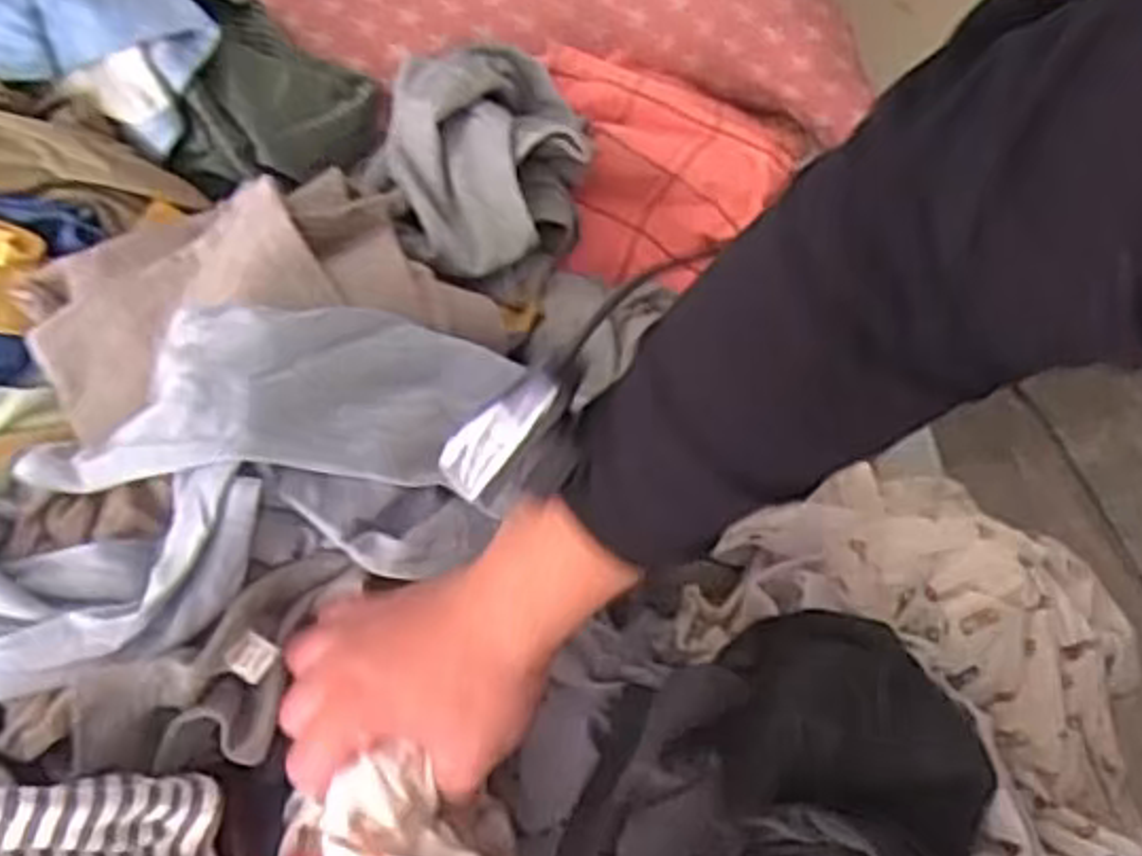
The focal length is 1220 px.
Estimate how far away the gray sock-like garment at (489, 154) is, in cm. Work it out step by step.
Opposite edges: (476, 46), (476, 286)
Actual size ≈ 15.6 cm
Apparent size = 286 − 46 = 240 px
Distance = focal length × actual size / apparent size = 1220 × 15.6 / 240 = 79.3 cm
